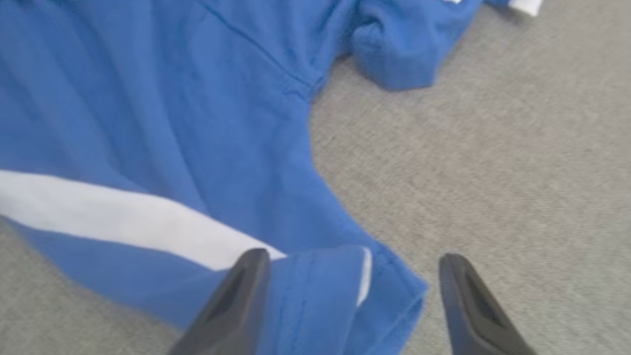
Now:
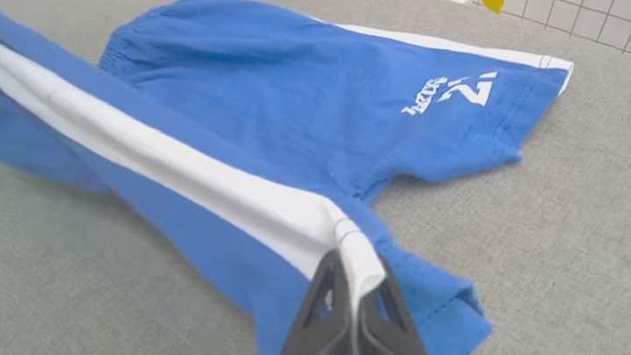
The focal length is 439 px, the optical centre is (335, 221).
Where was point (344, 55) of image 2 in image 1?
out of view
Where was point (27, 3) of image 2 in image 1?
out of view
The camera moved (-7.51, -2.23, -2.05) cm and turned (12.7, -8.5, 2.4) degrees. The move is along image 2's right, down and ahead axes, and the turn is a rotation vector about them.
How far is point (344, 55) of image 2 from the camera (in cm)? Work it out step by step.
Match in image 1: out of view, so can't triangulate
Depth: about 30.3 cm
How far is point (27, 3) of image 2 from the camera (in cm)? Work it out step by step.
Match in image 1: out of view, so can't triangulate
Depth: about 46.3 cm
